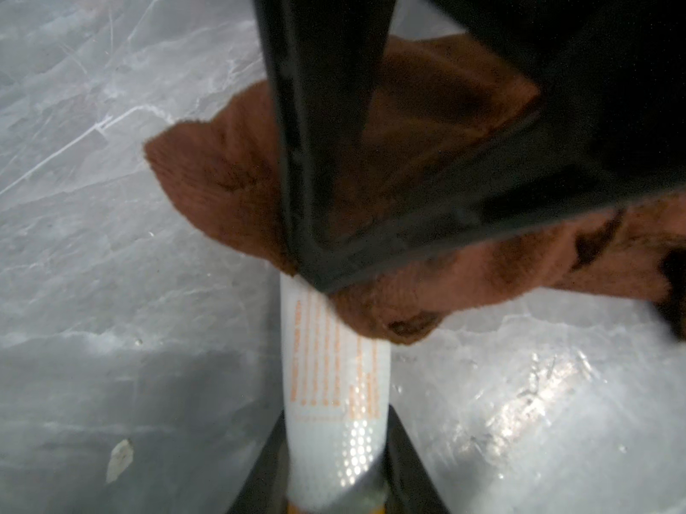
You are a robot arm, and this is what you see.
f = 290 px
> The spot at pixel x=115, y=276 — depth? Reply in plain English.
From the lens, the spot at pixel x=115, y=276 is about 12 cm away.
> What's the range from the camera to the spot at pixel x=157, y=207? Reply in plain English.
From the lens, the spot at pixel x=157, y=207 is about 12 cm away.
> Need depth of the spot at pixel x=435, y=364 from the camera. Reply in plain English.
Judging by eye, the spot at pixel x=435, y=364 is 10 cm from the camera.
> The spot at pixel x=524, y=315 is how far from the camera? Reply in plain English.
The distance between the camera and the spot at pixel x=524, y=315 comes out to 10 cm.
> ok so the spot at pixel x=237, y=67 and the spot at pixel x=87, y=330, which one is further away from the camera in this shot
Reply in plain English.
Of the spot at pixel x=237, y=67 and the spot at pixel x=87, y=330, the one with the larger depth is the spot at pixel x=237, y=67.
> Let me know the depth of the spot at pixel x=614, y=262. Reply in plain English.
From the viewpoint of this photo, the spot at pixel x=614, y=262 is 10 cm away.
